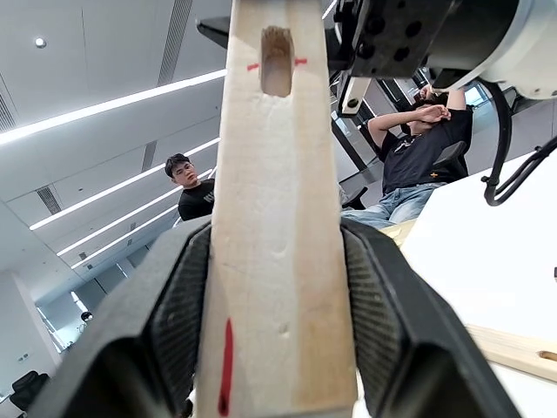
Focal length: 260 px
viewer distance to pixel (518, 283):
43 cm
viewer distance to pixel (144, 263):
6 cm
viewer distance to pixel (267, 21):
11 cm
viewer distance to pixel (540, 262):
43 cm
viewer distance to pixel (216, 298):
7 cm
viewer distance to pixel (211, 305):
7 cm
